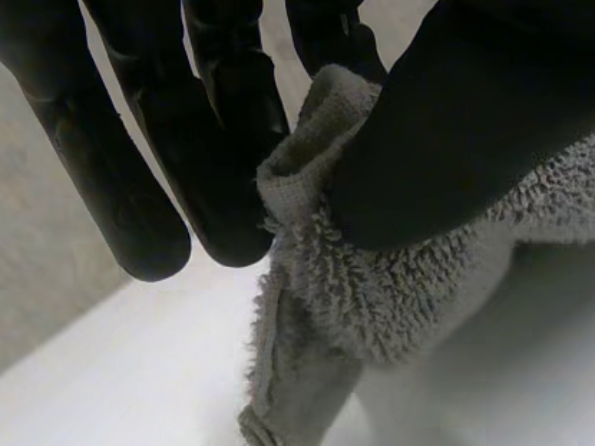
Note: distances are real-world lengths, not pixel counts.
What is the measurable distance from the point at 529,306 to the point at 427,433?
0.077m

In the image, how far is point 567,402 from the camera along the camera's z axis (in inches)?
7.60

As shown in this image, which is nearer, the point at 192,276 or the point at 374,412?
the point at 374,412

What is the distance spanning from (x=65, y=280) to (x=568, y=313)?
20.48 inches

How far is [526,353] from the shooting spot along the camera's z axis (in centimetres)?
22.3

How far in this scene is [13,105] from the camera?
55.9cm

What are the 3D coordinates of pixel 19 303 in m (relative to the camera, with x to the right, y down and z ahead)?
(-0.294, 0.085, 0.591)

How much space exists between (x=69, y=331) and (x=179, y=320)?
0.201 meters

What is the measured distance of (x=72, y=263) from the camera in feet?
1.975

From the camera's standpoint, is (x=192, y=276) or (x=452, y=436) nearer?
(x=452, y=436)

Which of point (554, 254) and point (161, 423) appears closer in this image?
point (554, 254)

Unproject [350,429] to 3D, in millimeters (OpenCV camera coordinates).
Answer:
(23, 91, 240)

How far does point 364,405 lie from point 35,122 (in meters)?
0.467

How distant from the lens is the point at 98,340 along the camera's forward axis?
0.521m

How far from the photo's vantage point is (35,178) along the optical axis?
57.6cm

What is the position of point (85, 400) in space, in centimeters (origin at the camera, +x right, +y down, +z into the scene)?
(-16.2, 13.6, 42.0)

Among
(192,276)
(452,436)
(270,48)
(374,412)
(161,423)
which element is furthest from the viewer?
(270,48)

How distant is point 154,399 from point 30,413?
0.533ft

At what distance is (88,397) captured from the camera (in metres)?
0.422

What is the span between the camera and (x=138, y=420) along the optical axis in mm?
350

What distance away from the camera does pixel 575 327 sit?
0.727ft

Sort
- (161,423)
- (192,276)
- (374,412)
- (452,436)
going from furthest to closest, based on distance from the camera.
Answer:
1. (192,276)
2. (161,423)
3. (374,412)
4. (452,436)

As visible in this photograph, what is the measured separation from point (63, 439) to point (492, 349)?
0.995ft
